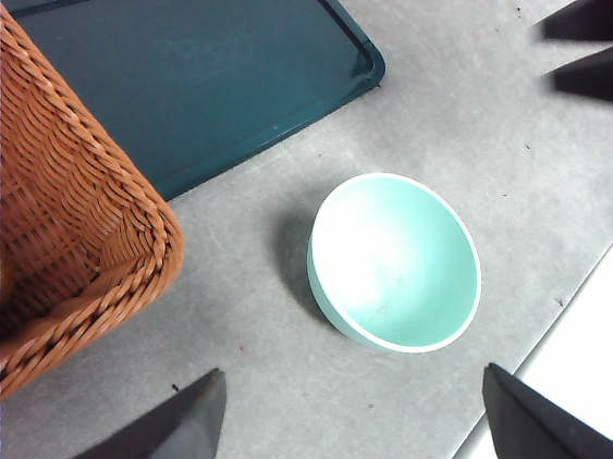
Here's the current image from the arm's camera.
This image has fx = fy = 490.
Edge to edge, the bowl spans 12.0cm.
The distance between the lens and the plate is 35.1cm.
